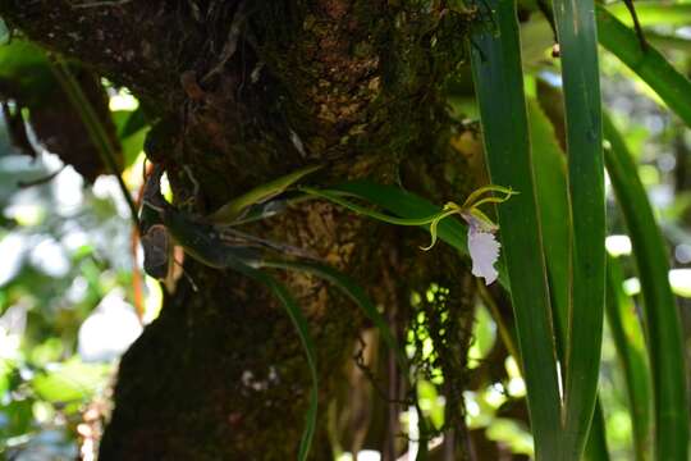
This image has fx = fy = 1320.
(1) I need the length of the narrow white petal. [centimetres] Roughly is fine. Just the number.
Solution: 3
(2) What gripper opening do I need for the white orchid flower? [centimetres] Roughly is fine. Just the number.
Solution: 5
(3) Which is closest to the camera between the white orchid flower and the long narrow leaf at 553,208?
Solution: white orchid flower
